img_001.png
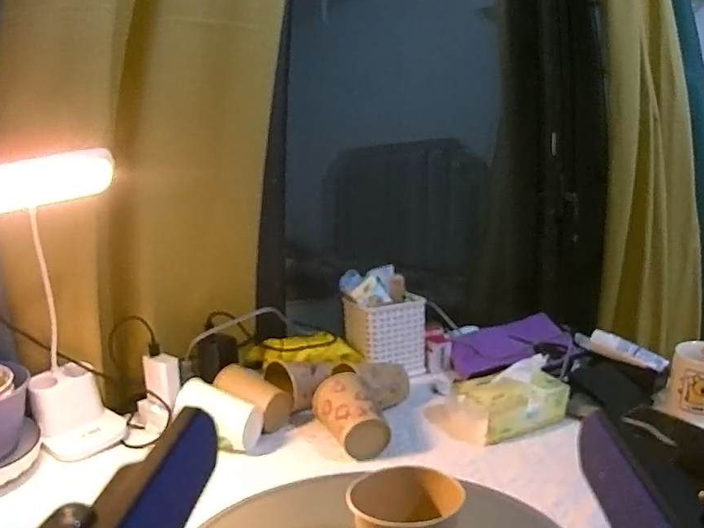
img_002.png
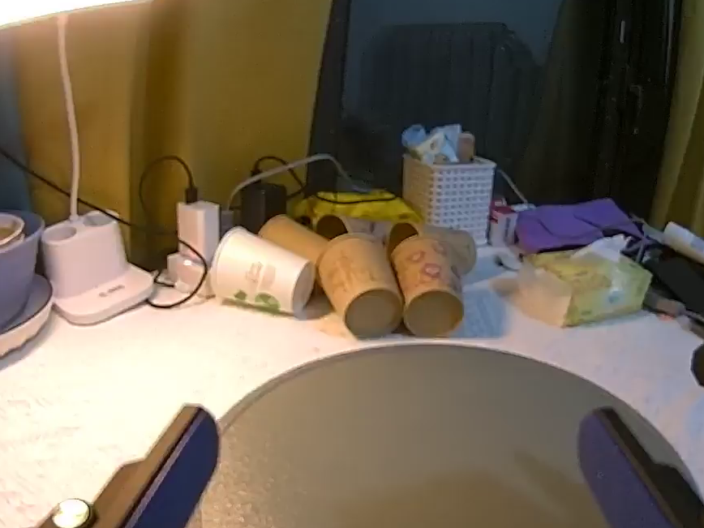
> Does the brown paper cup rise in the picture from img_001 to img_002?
yes
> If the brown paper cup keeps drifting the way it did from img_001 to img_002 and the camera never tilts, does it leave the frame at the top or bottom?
top
